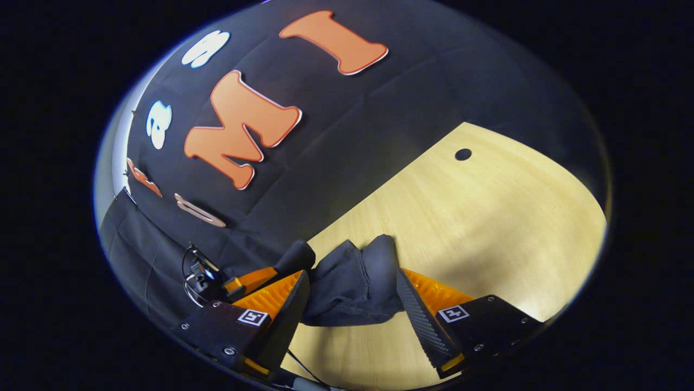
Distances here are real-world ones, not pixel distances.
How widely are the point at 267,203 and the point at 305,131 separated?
33.2 centimetres

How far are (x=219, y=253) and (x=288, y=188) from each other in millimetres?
627

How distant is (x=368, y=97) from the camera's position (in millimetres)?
419

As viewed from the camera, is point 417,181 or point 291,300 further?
point 417,181

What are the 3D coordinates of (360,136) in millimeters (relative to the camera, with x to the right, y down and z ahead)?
(38, -225, 503)

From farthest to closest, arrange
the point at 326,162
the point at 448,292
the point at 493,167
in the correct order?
the point at 326,162 → the point at 493,167 → the point at 448,292

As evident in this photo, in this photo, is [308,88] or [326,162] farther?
[326,162]

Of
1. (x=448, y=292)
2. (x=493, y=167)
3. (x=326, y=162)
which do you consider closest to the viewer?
(x=448, y=292)

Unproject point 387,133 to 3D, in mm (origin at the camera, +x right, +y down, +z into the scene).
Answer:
(128, -246, 514)

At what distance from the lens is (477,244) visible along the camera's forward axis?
0.948 feet

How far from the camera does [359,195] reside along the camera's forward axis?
0.672 meters

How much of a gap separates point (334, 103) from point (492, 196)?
50.6 centimetres

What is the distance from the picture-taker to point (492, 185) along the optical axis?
339 mm

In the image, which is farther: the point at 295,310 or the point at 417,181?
the point at 417,181

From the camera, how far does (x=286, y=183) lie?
22.20 inches

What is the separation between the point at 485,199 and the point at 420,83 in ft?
1.460

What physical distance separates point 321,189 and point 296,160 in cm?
15.5

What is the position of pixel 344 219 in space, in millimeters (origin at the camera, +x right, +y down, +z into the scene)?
(-15, 96, 752)

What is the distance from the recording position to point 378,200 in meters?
0.687

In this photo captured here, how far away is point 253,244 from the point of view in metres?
0.732

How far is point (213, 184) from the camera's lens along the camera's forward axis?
1.621ft

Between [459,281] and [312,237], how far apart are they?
654 millimetres

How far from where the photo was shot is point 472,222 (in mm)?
333
